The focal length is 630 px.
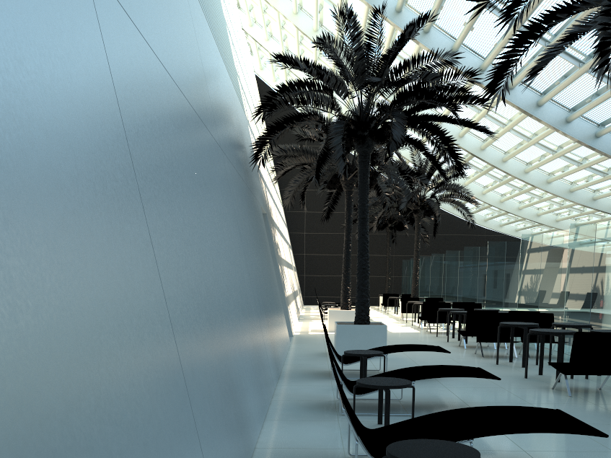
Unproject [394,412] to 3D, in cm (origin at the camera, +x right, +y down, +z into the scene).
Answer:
(103, 209, 699)

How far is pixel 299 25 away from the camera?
25534 mm

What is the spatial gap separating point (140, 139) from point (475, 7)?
4.75 m

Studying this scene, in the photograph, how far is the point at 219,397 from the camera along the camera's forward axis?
4.35 m

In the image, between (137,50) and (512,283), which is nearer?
(137,50)

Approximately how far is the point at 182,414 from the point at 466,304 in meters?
16.5

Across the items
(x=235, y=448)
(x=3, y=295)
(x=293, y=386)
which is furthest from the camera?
(x=293, y=386)

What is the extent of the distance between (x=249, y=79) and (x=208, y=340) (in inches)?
894

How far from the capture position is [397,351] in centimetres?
943

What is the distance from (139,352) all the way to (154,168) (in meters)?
1.61

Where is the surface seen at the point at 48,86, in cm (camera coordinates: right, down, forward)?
(-96, -52, 254)

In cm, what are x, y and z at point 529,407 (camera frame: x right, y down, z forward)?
(191, 149, 513)

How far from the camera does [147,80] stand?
4.60 m

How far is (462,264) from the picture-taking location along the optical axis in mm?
22972

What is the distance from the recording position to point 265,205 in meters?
17.3

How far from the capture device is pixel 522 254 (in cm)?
1508

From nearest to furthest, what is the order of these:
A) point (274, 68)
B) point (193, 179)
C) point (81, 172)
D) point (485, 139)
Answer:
point (81, 172), point (193, 179), point (485, 139), point (274, 68)

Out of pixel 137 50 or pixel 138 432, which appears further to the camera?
pixel 137 50

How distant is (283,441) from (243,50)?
23.2 meters

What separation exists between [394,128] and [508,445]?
272 inches

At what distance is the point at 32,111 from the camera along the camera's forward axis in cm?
230

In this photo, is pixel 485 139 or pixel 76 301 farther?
pixel 485 139

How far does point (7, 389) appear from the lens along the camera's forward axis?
5.15ft
